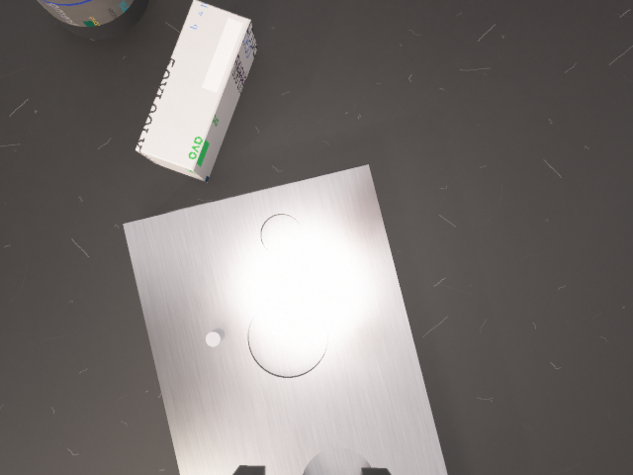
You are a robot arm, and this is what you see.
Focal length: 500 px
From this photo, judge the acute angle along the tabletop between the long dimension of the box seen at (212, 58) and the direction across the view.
70°
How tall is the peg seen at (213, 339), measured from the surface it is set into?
0.5 inches
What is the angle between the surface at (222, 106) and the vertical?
1°
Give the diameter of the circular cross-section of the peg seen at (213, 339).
0.3 inches
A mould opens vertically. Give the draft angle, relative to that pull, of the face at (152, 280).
90°
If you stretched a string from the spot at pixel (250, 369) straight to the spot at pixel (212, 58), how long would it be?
5.9 inches
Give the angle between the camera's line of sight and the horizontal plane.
87°
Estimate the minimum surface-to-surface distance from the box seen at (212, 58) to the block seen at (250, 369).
0.6 inches
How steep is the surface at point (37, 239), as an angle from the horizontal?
0°
